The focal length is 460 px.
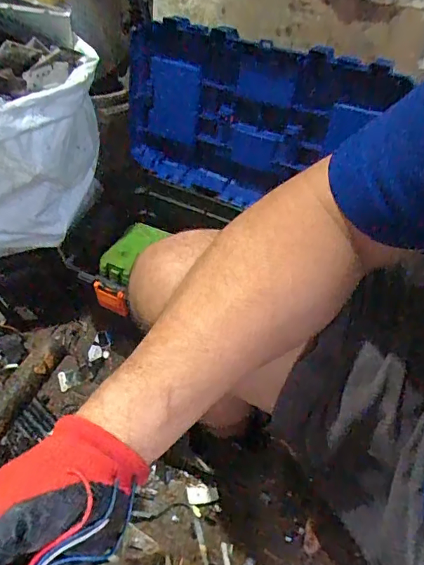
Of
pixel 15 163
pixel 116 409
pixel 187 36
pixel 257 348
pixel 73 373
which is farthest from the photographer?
pixel 73 373

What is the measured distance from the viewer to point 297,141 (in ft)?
2.48

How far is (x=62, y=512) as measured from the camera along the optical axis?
24.5 centimetres

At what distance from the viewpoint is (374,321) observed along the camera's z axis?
0.36 metres

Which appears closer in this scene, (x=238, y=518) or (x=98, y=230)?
(x=238, y=518)

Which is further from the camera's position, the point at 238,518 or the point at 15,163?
the point at 238,518

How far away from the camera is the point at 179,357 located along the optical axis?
0.972 ft

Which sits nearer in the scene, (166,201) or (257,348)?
(257,348)

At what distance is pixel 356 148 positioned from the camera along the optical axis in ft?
2.45

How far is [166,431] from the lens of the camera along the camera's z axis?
296mm

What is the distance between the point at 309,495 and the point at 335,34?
726 millimetres

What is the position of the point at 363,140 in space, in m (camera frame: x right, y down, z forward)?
(0.237, -0.223, 0.732)

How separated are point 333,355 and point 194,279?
13.9 cm

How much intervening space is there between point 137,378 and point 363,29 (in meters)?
0.66

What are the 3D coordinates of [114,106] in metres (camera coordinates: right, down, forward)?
(-0.190, -0.340, 0.873)

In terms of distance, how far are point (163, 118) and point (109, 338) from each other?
43.1 centimetres

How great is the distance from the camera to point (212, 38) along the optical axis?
69.0cm

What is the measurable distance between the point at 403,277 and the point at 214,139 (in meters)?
0.56

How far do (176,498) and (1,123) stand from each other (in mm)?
629

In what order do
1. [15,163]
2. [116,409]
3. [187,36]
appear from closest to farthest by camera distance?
[116,409]
[15,163]
[187,36]

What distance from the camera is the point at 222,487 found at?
757mm

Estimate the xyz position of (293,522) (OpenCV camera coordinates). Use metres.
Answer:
(0.128, 0.380, 0.734)

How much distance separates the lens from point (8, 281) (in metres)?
0.85
